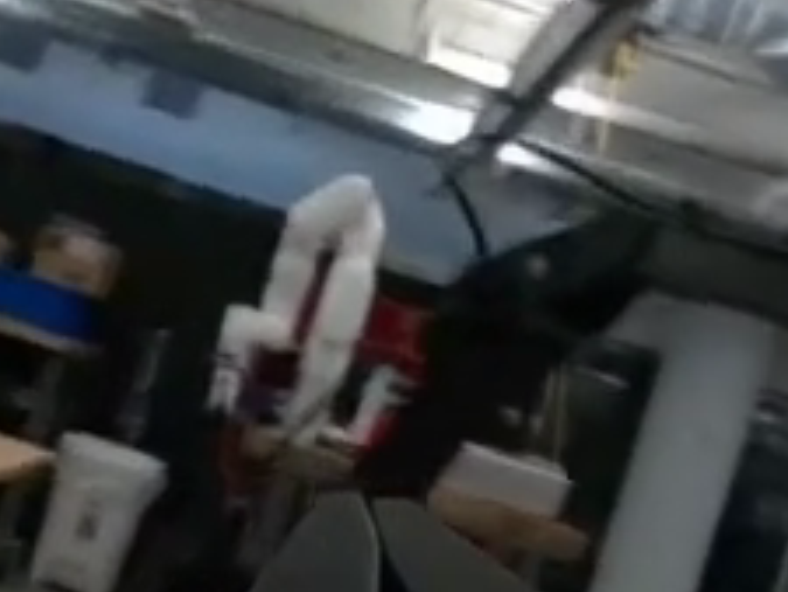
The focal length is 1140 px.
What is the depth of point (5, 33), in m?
5.51
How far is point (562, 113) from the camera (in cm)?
526.5
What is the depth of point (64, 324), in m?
5.46
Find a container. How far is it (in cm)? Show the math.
Position in the image: (106, 488)
Edges: (69, 590), (117, 447)
Size in the image = √((117 - 69)² + (590 - 447)²) = 151 px
Actual size ≈ 65.9 cm
Distance = focal length · actual size / size in the image = 1140 · 65.9 / 151 = 497.5 cm
